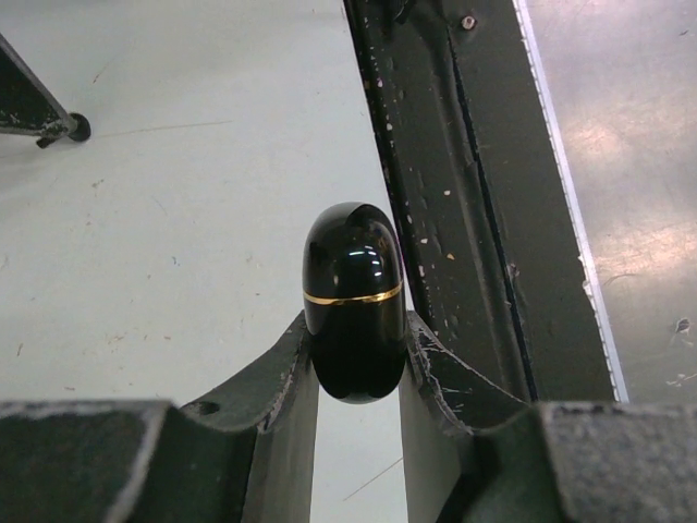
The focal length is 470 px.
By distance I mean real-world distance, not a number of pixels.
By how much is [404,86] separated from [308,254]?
0.264 meters

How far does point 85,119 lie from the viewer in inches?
12.09

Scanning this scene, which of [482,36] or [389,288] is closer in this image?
[389,288]

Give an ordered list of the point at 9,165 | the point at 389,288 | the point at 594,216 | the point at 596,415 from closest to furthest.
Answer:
1. the point at 596,415
2. the point at 389,288
3. the point at 9,165
4. the point at 594,216

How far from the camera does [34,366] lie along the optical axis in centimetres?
28.6

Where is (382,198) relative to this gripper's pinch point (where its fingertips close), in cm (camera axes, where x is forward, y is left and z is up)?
(17.3, -1.9, 6.2)

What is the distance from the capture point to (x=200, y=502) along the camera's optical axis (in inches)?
2.07

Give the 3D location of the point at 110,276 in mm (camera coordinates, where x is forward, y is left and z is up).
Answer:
(297, 148, -9)

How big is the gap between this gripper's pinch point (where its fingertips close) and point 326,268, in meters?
0.054

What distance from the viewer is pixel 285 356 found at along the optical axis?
0.346 ft

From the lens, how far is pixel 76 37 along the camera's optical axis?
313mm

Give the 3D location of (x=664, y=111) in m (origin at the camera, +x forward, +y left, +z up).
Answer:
(0.355, -0.249, 0.118)

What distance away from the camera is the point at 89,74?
0.311 meters

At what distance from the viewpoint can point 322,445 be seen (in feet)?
0.979

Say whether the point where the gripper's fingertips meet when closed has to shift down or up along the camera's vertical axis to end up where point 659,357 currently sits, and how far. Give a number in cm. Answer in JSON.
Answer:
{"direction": "down", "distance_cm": 5.1}

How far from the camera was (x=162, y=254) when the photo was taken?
30.2 centimetres

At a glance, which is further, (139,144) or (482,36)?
(482,36)

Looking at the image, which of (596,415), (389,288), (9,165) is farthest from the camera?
(9,165)

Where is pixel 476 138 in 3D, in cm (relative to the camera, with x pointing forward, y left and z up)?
(33.0, -9.2, 8.7)

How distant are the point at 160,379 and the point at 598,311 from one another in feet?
0.981

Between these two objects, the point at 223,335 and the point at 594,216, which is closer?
the point at 223,335

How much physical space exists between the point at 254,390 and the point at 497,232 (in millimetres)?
271

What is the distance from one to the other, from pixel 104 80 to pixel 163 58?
0.134 feet

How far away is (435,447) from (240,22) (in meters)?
0.334

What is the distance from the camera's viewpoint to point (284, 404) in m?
0.083

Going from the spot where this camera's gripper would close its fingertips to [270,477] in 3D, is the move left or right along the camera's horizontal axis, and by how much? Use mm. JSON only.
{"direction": "left", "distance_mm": 17}

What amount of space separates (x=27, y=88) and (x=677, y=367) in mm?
444
